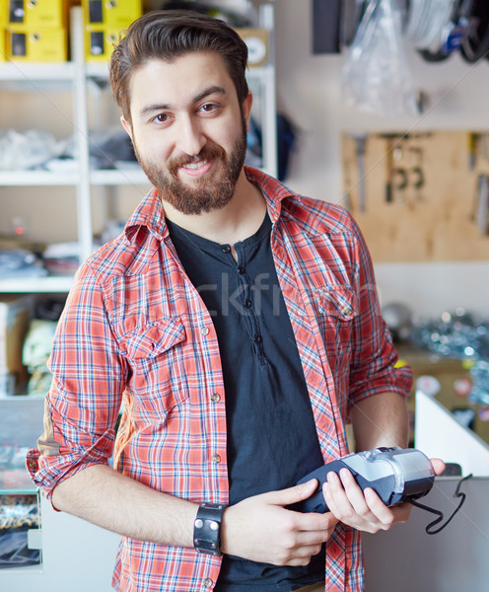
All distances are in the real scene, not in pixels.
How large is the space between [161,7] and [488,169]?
70.3 inches

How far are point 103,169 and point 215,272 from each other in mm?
1739

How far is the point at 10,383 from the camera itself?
8.23 feet

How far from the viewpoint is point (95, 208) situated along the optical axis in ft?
9.70

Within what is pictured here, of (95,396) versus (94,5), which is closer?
(95,396)

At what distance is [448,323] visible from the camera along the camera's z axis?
2916 mm

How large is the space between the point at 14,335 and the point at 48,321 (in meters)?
0.15

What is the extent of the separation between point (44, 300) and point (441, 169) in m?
2.06

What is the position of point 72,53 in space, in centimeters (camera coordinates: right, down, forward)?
(-69, -97, 245)

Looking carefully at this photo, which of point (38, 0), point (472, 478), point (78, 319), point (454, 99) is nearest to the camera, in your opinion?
point (78, 319)

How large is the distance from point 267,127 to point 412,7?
29.3 inches

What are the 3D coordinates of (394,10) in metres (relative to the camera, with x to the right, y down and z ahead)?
(0.60, -1.14, 2.44)

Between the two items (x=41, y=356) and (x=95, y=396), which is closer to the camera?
(x=95, y=396)

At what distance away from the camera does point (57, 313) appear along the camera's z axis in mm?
2656

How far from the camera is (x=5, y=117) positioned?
9.55 ft

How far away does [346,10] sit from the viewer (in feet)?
7.94

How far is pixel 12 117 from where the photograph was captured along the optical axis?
9.55ft

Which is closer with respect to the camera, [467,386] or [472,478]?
[472,478]

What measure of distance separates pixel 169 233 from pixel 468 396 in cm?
217

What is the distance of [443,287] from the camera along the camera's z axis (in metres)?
3.20

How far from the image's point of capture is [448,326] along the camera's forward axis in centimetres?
288

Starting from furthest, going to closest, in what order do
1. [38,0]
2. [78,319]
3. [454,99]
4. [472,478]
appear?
1. [454,99]
2. [38,0]
3. [472,478]
4. [78,319]

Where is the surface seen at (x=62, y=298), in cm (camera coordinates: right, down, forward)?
(-86, 1, 289)
